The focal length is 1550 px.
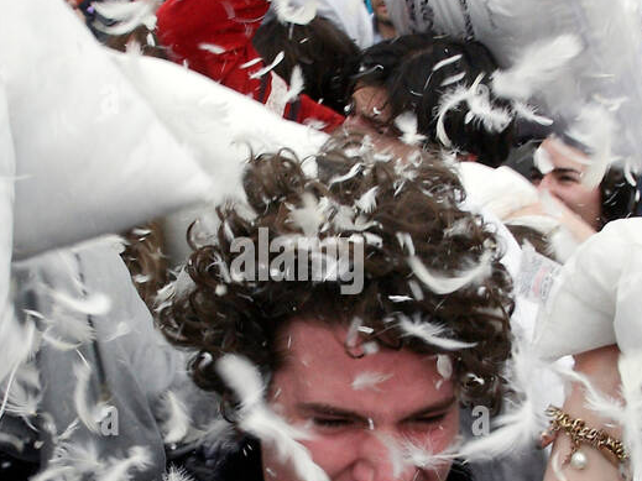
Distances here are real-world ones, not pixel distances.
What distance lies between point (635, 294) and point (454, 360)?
12.5 inches

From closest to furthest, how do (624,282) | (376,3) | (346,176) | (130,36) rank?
(624,282), (346,176), (130,36), (376,3)

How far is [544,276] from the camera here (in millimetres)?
1928

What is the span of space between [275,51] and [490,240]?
944 millimetres

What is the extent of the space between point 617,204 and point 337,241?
932 millimetres

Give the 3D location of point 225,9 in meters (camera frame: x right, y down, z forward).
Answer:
(-0.16, -0.38, 2.56)

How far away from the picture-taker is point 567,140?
249 centimetres

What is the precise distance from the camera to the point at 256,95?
2.57 metres

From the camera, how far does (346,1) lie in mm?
3019

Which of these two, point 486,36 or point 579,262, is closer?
point 579,262

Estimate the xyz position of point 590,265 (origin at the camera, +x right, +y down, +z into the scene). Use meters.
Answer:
(0.25, 0.02, 1.46)

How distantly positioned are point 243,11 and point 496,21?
412 mm

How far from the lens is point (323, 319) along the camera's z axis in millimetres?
1693

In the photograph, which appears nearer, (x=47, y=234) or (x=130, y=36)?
(x=47, y=234)

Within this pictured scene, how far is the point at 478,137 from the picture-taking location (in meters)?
2.31

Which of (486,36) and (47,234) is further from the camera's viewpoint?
(486,36)

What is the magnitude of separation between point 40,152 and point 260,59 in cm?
110

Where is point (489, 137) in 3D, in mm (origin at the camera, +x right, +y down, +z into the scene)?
(251, -153, 2329)

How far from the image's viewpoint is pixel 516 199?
2145mm

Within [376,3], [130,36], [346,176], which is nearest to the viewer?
[346,176]

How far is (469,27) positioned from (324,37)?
255 mm

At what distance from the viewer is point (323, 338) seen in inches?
66.7

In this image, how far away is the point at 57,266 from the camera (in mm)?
1761
